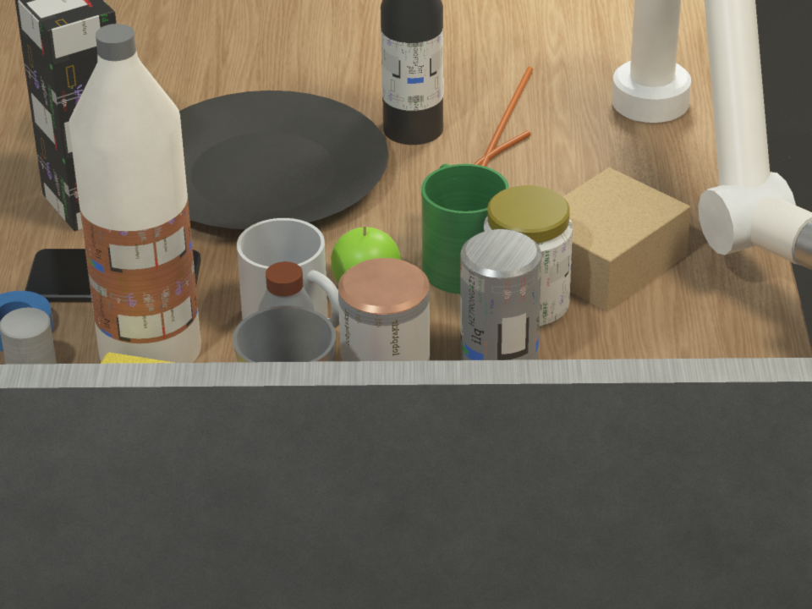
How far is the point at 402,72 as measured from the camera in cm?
200.1

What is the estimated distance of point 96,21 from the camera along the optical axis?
1831mm

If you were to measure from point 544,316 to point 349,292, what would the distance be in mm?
209

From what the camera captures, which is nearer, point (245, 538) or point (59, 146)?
point (245, 538)

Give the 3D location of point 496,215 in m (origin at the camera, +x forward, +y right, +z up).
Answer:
(1.766, 0.077, 0.076)

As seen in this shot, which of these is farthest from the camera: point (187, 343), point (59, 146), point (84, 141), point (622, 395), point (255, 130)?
point (255, 130)

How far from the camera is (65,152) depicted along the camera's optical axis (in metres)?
1.886

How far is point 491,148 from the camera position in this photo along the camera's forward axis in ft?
6.664

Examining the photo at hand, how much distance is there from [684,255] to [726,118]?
0.459ft

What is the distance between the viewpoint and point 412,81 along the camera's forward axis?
6.578 feet

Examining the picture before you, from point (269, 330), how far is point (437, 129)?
44.5 cm

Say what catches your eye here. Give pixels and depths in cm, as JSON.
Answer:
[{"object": "bottle", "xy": [134, 207], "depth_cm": 165.7}]

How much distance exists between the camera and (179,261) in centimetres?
171.2

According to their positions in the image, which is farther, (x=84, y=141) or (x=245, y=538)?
(x=84, y=141)

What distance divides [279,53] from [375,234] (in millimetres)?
427

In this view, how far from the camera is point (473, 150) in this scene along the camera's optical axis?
2.039 meters

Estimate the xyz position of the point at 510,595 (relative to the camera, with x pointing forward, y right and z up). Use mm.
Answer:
(1197, 60, -167)

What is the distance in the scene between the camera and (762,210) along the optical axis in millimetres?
1793
